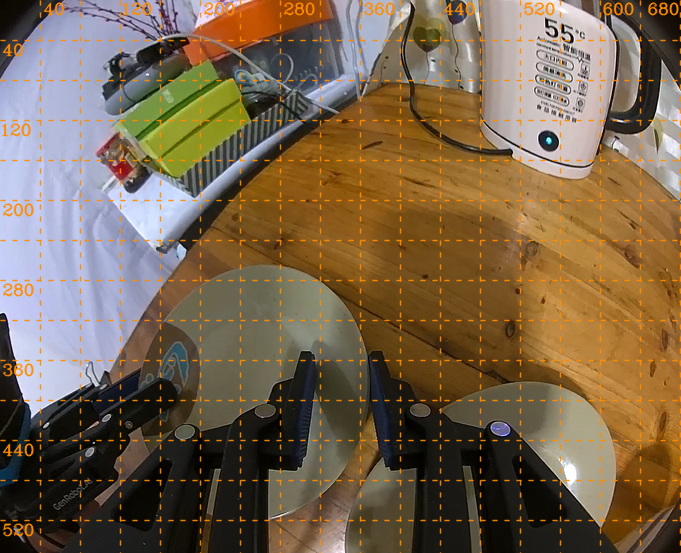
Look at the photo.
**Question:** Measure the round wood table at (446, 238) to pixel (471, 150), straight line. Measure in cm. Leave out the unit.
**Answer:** 11.6

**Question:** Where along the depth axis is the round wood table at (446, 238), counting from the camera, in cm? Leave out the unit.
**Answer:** 17.3

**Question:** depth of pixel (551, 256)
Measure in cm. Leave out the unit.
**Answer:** 14.5

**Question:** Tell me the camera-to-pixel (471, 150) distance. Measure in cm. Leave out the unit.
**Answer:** 21.3

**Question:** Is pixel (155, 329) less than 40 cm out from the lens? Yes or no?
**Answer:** yes

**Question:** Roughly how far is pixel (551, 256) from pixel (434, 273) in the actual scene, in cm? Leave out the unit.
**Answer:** 9.3

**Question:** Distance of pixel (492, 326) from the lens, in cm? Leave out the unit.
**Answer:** 13.5

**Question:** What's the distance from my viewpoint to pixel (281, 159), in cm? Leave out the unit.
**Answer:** 28.1

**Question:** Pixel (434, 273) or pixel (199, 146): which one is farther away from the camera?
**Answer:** pixel (199, 146)

